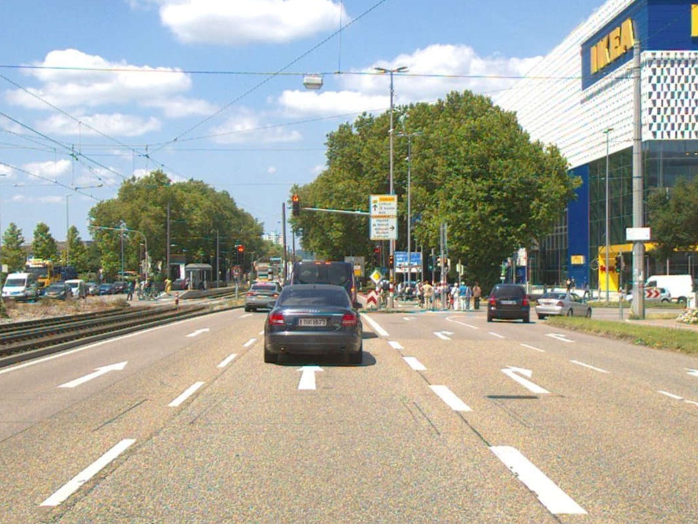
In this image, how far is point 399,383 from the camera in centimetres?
1635

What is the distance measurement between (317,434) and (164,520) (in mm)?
3950

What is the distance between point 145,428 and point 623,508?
17.9 feet

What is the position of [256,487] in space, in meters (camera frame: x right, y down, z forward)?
(-0.69, 1.59, 8.01)

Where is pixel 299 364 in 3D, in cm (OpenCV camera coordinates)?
(-91, 180, 1988)

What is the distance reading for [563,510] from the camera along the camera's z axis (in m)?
7.28

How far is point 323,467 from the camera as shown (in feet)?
28.8

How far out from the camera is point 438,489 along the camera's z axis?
26.2ft

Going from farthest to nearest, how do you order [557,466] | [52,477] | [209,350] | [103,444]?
[209,350] → [103,444] → [557,466] → [52,477]

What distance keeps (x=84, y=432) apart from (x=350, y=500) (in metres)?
4.26

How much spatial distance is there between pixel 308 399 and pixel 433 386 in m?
2.60

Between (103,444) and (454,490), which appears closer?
(454,490)

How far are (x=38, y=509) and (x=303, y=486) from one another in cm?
192

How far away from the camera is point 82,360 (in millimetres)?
20542

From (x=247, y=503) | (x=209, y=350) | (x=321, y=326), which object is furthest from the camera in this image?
(x=209, y=350)

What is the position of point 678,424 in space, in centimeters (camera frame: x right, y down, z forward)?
(368, 173, 1209)

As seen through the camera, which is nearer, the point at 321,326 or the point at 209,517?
the point at 209,517

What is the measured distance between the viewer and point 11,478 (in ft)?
27.2

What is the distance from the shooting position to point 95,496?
7.52 metres

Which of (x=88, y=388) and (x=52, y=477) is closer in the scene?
(x=52, y=477)

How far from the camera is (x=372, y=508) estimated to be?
23.9 ft

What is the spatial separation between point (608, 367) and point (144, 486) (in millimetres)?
13304

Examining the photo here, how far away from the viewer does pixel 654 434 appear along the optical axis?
11.1 m
